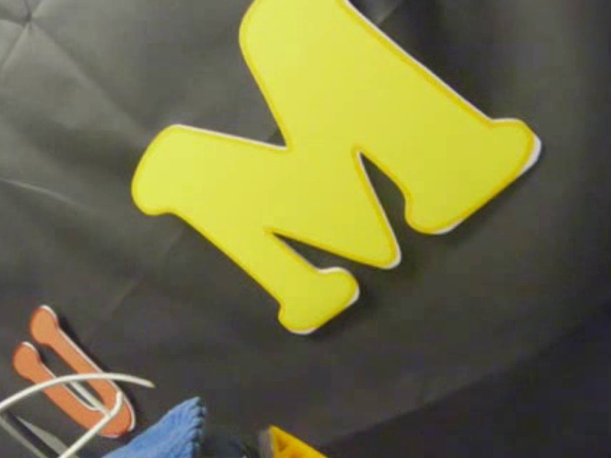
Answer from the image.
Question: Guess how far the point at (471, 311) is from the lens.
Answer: 44.0 centimetres

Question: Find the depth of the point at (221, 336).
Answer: 54.7 centimetres

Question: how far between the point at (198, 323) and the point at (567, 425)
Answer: 50.3 centimetres

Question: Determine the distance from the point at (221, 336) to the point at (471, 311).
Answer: 29.8 centimetres

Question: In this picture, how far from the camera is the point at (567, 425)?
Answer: 47.0 centimetres

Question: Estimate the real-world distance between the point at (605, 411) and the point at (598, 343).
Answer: 13.6 centimetres

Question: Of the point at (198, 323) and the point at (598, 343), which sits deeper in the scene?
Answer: The point at (198, 323)

